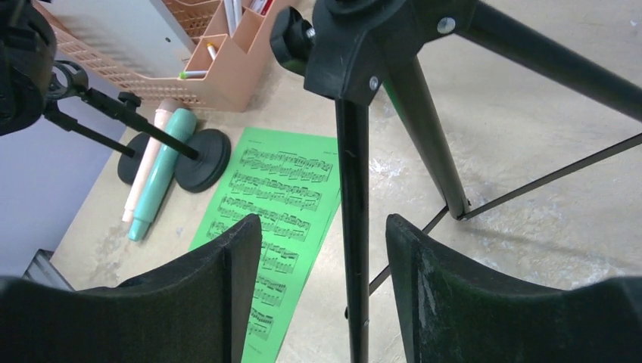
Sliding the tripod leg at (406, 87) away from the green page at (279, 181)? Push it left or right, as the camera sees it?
right
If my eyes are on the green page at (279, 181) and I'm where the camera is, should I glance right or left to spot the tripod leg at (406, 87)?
right
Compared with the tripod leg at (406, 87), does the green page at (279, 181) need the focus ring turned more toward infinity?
yes
